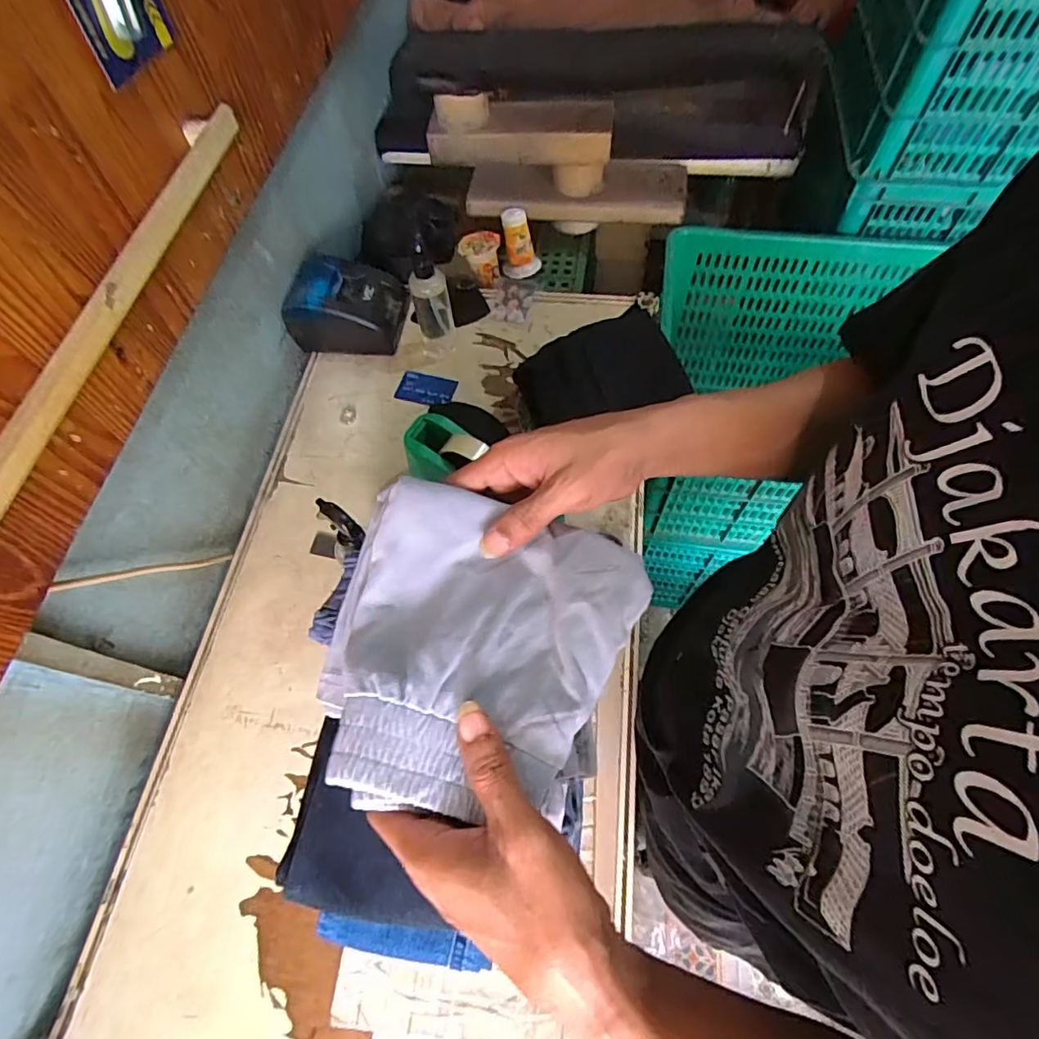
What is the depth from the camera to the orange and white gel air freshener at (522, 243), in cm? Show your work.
Edge pixels: (519, 208), (523, 280)
True size across the view ≈ 12.8 cm
Size in the image = √((523 − 519)² + (280 − 208)²) = 72 px
Focal length ≈ 560 px
Distance from the camera = focal length × true size ÷ size in the image = 560 × 12.8 ÷ 72 = 99.6 cm
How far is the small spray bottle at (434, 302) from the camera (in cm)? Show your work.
Edge pixels: (420, 253), (439, 351)
True size across the view ≈ 13.8 cm
Size in the image = √((439 − 420)² + (351 − 253)²) = 100 px
Distance from the camera = focal length × true size ÷ size in the image = 560 × 13.8 ÷ 100 = 77.3 cm
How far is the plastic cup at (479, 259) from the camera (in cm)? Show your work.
Edge pixels: (480, 230), (480, 287)
True size across the view ≈ 9.8 cm
Size in the image = 287 − 230 = 57 px
Distance from the camera = focal length × true size ÷ size in the image = 560 × 9.8 ÷ 57 = 96.3 cm
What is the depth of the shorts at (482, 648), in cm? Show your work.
Edge pixels: (465, 489), (362, 810)
True size across the view ≈ 18.2 cm
Size in the image = √((465 − 362)² + (810 − 489)²) = 337 px
Distance from the camera = focal length × true size ÷ size in the image = 560 × 18.2 ÷ 337 = 30.2 cm
